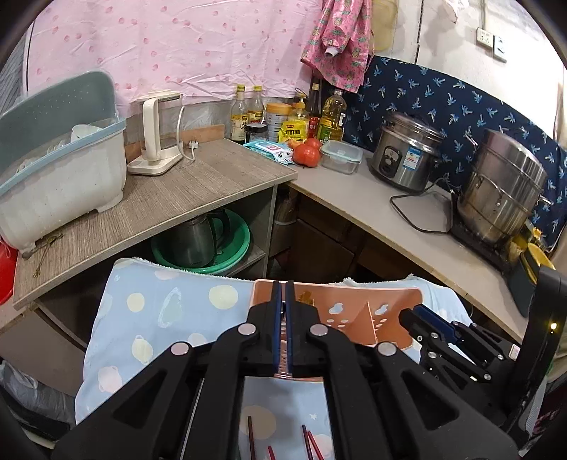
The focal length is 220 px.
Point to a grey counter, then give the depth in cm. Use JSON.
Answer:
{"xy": [177, 198], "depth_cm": 44.6}

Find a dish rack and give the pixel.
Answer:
(60,169)

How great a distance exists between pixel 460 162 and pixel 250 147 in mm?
916

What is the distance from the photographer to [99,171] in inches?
12.05

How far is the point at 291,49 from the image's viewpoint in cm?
75.7

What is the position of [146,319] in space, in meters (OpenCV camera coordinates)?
(-0.215, 0.140, 0.271)

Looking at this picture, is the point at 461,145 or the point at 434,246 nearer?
the point at 434,246

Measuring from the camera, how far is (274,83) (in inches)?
33.08

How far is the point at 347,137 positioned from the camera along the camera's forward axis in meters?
1.115

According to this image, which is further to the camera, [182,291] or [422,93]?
[422,93]

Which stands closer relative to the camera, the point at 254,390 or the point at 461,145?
the point at 254,390

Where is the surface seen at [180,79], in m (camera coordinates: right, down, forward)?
(-0.335, -0.495, 0.529)

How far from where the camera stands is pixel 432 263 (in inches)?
16.94

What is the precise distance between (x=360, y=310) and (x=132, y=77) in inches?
30.02

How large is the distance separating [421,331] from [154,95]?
69.6 cm

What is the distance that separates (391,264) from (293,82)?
90.7 centimetres

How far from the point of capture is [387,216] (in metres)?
0.558

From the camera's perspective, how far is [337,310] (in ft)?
0.766

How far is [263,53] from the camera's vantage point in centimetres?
69.2
